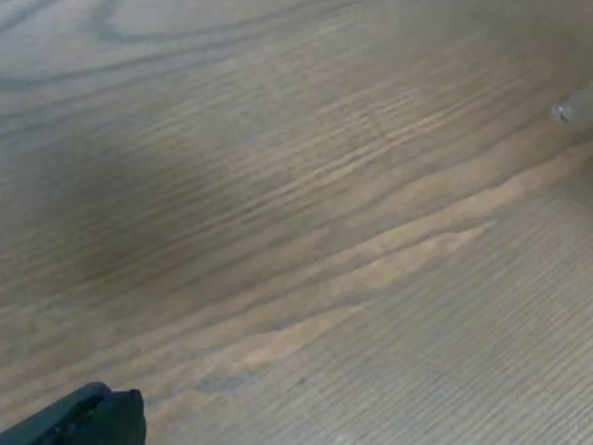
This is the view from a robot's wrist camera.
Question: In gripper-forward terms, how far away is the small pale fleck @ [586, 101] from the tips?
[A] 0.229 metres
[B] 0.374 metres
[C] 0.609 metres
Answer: B

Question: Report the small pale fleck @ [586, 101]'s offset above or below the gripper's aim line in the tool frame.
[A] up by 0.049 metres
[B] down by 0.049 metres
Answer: B

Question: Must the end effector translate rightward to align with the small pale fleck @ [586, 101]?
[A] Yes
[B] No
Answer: A

